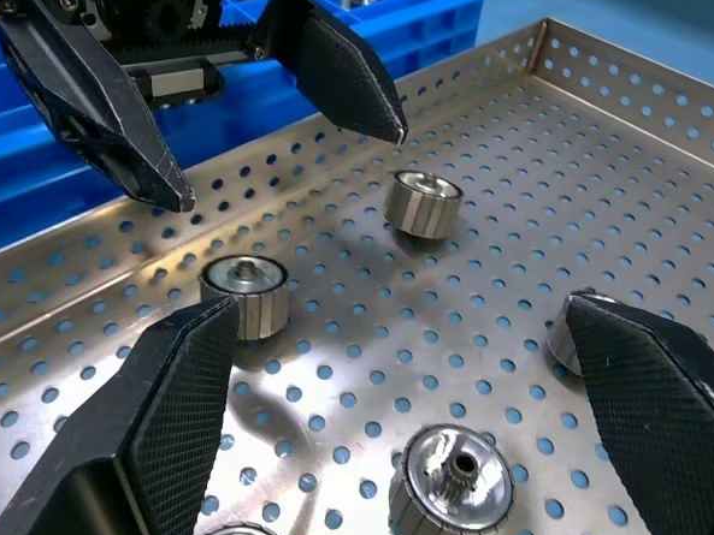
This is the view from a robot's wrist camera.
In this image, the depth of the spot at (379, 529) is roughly 0.156m.
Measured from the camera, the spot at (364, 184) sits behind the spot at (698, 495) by 0.201m.
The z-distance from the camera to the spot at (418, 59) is 0.294m.
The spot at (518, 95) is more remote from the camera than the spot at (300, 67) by 0.158m.
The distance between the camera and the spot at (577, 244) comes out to 0.239m.
